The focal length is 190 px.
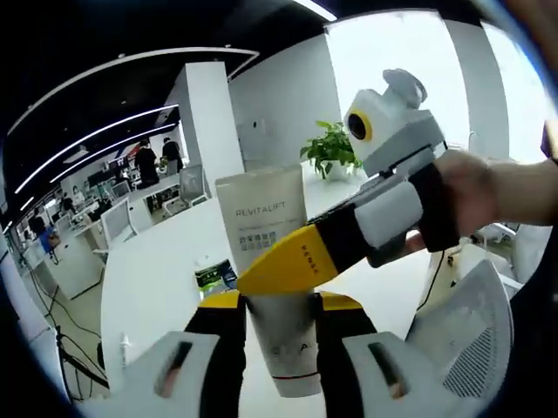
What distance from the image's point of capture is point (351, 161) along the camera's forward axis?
98.9cm

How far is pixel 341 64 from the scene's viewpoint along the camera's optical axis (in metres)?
1.84

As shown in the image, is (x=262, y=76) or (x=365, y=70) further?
(x=262, y=76)

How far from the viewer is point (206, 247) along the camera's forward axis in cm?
61.8

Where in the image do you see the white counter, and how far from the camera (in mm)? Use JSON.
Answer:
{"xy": [166, 261], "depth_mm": 563}

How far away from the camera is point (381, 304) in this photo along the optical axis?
30.8 cm

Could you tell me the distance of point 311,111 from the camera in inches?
97.09

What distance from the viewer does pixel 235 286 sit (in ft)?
1.41

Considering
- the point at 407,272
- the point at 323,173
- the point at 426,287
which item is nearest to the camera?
the point at 426,287

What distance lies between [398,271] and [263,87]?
3445 mm

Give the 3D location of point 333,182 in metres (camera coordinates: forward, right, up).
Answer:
(1.029, 0.294, 0.154)

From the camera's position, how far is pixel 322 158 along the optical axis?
98.9cm

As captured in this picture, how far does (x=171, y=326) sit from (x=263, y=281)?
42.4 cm

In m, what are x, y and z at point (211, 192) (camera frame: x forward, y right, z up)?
(2.866, -1.170, 0.267)

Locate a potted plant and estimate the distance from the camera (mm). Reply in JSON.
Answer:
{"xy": [331, 148], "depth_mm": 929}

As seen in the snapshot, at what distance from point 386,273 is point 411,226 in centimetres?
38.6

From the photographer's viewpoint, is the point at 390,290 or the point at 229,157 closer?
the point at 390,290

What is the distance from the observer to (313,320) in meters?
0.10

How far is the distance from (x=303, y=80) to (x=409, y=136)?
2922 millimetres
